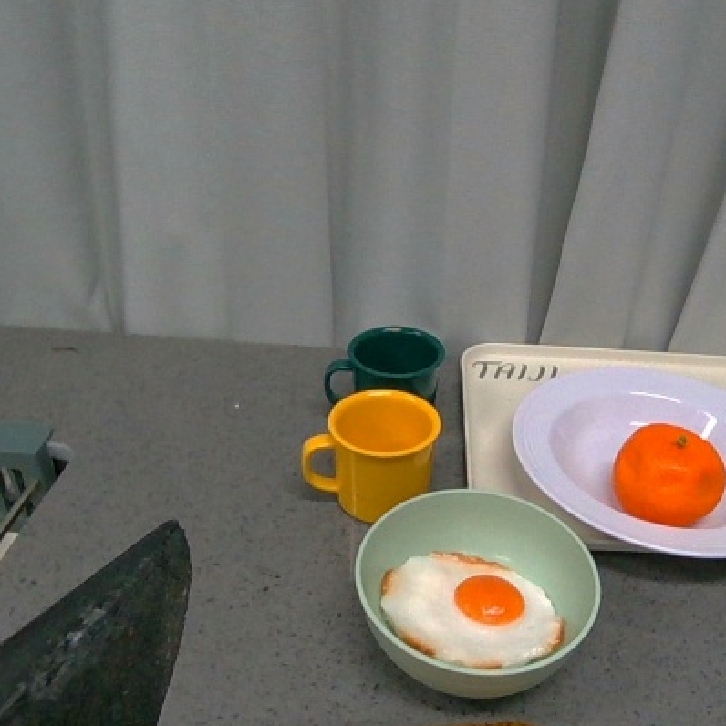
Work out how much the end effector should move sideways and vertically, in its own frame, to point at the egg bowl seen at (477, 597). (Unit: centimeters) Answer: Go 2 cm to the right and 24 cm down.
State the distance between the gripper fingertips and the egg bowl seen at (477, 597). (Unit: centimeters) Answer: It's 34 cm.
